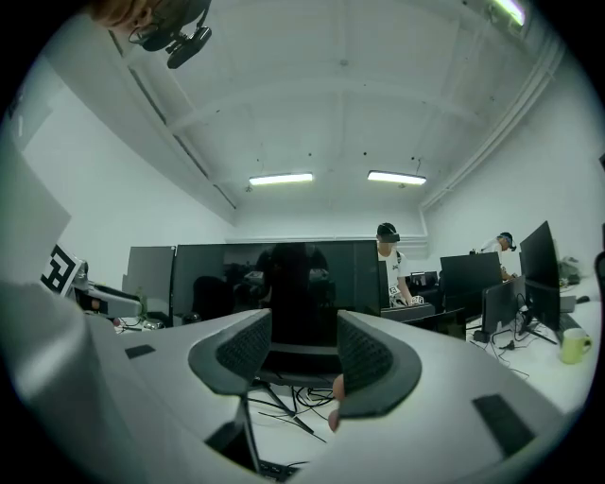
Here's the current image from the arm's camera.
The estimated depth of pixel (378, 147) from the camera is 2.33 m.
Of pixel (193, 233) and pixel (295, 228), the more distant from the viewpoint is pixel (295, 228).
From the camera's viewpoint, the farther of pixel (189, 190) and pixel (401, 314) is pixel (189, 190).
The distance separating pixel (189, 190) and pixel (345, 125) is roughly 3.30 m.
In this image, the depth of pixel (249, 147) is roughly 2.46 m.
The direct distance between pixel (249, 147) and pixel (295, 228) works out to 2.19 m.
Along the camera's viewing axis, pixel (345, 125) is 1.99 m out.
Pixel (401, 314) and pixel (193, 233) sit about 3.28 m from each other.
